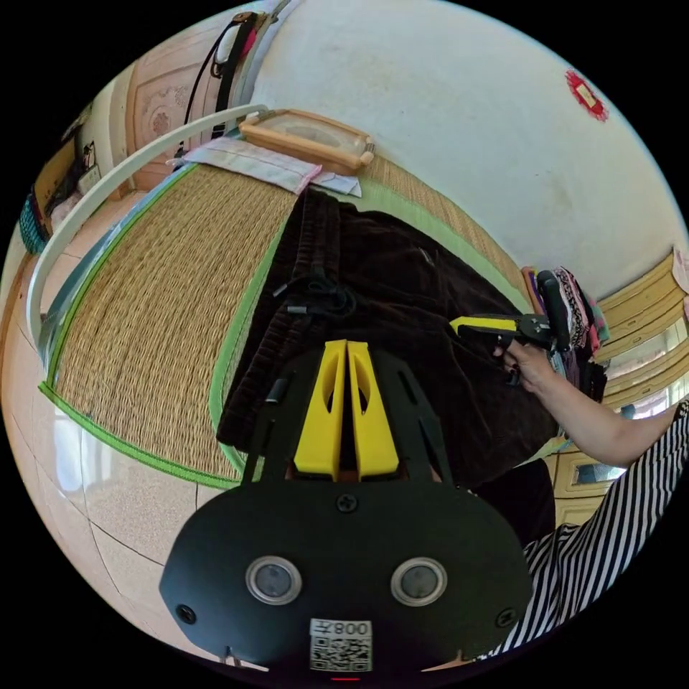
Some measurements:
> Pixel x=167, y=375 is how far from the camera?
roughly 17.3 cm
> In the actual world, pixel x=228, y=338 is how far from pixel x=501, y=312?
roughly 72.5 cm
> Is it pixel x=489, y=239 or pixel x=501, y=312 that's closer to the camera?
pixel x=501, y=312
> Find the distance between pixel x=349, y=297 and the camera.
roughly 24.4 cm
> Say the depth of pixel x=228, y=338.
roughly 21.7 cm
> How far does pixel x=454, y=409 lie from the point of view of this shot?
roughly 30.2 cm
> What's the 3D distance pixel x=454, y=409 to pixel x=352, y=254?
roughly 30.7 cm
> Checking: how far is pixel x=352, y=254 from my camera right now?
roughly 30.6 cm
